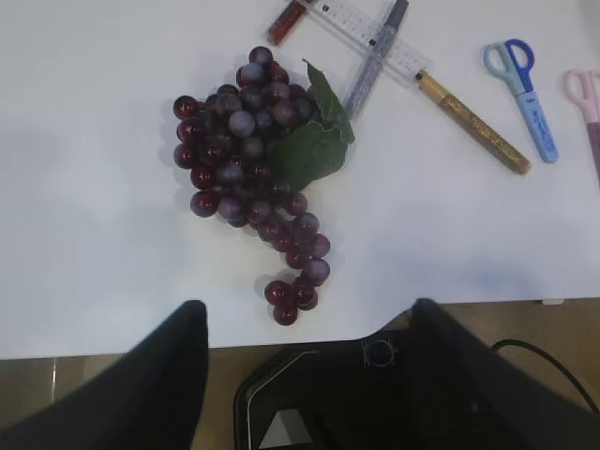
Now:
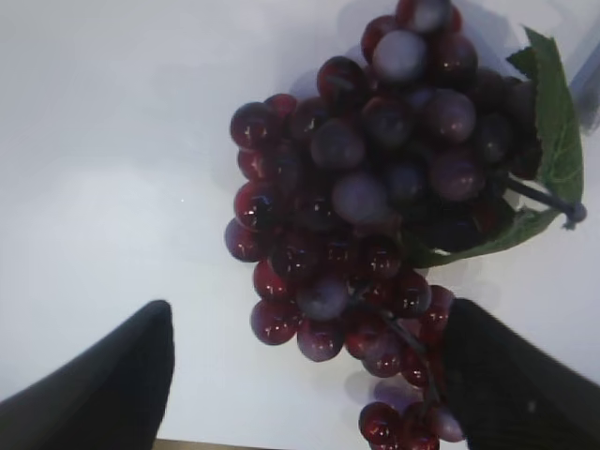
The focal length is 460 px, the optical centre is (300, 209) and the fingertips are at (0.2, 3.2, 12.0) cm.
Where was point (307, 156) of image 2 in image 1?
[214, 112]
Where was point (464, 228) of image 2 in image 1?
[295, 137]
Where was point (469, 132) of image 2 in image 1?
[287, 96]
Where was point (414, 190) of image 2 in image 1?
[268, 123]
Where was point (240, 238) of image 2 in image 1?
[183, 148]
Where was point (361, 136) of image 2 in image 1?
[240, 100]
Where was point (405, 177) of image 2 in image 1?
[263, 118]
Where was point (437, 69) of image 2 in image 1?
[270, 79]
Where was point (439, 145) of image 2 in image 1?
[275, 102]
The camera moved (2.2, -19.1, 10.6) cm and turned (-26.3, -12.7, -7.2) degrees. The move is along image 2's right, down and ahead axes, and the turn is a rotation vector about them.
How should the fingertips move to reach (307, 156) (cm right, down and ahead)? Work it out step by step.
In image 1: (214, 112)
Lens distortion: small
Corrected for the turn = (214, 112) rotated by (26.3, 12.7, 7.2) degrees = (342, -156)
Disparity in y = -156 - 156 = -312 px
Pixels from centre = -156 - 209 = -365 px
Depth = (focal length · move down - pixels from centre · move ahead) / disparity = (460 · (-19.1) - (-365) · 10.6) / (-312) = (-8786 - (-3869)) / (-312) = -4917 / (-312) = 15.8 cm
Right of the camera = (x - centre x) · depth / focal length = (307 - 300) · 15.8 / 460 = 0.2 cm
Down from the camera = (y - centre y) · depth / focal length = (156 - 209) · 15.8 / 460 = -1.8 cm
From the fingertips = (right, down, depth) - fingertips = (0.2, -1.8, 15.8) - (0.2, 3.2, 12.0) = (0.0, -5.0, 3.8) cm
Between the fingers? no
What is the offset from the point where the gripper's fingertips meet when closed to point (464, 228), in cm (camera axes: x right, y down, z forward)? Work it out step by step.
In image 1: (295, 137)
Lens distortion: small
Corrected for the turn = (295, 137) rotated by (26.3, 12.7, 7.2) degrees = (437, -115)
Disparity in y = -115 - 228 = -343 px
Pixels from centre = -115 - 209 = -324 px
Depth = (focal length · move down - pixels from centre · move ahead) / disparity = (460 · (-19.1) - (-324) · 10.6) / (-343) = (-8786 - (-3434.4)) / (-343) = -5351.6 / (-343) = 15.6 cm
Right of the camera = (x - centre x) · depth / focal length = (464 - 300) · 15.6 / 460 = 5.6 cm
Down from the camera = (y - centre y) · depth / focal length = (228 - 209) · 15.6 / 460 = 0.6 cm
From the fingertips = (right, down, depth) - fingertips = (5.6, 0.6, 15.6) - (0.2, 3.2, 12.0) = (5.4, -2.6, 3.6) cm
Between the fingers? no
